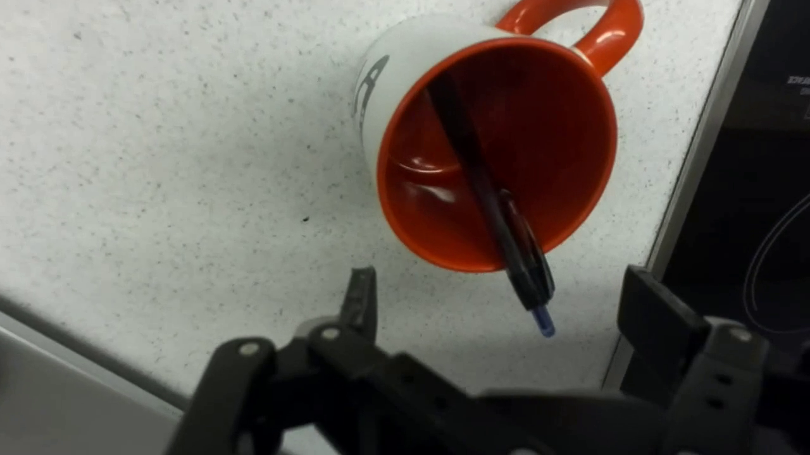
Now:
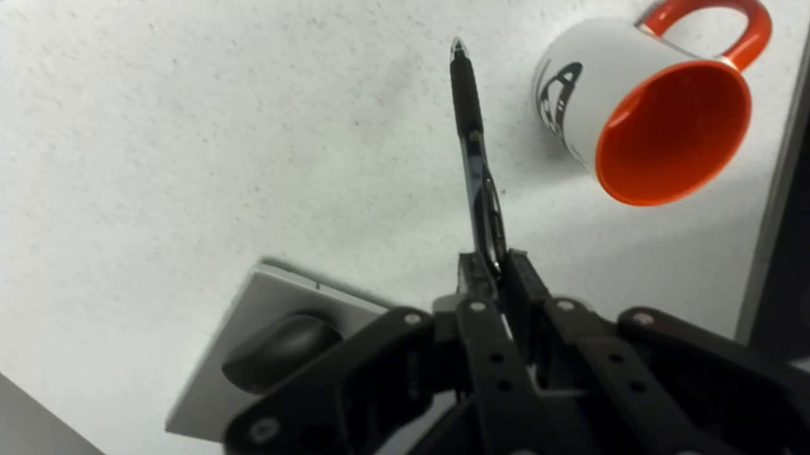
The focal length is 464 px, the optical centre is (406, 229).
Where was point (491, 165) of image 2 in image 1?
[293, 173]
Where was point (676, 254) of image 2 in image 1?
[516, 364]
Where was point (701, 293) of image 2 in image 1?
hidden
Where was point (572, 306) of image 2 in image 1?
on the gripper
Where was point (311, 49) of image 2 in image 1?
out of view
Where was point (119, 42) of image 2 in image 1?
out of view
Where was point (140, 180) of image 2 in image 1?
out of view
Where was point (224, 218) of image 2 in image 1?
out of view
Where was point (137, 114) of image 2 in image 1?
out of view
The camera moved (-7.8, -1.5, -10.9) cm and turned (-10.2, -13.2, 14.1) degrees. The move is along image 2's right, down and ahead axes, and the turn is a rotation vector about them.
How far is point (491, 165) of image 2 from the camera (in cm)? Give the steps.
Match in image 1: (293, 173)
Lens distortion: small
Without the rotation = (293, 173) rotated by (10.2, 13.2, -14.1) degrees = (379, 107)
Disparity in x = 379 - 491 = -112 px
Pixels from centre = 379 - 406 = -27 px
Depth = (focal length × move right - pixels from centre × move ahead) / disparity = (464 × (-7.8) - (-27) × (-10.9)) / (-112) = (-3619.2 - 294.3) / (-112) = -3913.5 / (-112) = 34.9 cm
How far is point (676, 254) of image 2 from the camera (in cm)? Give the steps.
Match in image 1: (516, 364)
Lens distortion: small
Without the rotation = (516, 364) rotated by (10.2, 13.2, -14.1) degrees = (654, 241)
Disparity in x = 654 - 676 = -22 px
Pixels from centre = 654 - 406 = 248 px
Depth = (focal length × move right - pixels from centre × move ahead) / disparity = (464 × (-7.8) - 248 × (-10.9)) / (-22) = (-3619.2 - (-2703.2)) / (-22) = -916 / (-22) = 41.6 cm
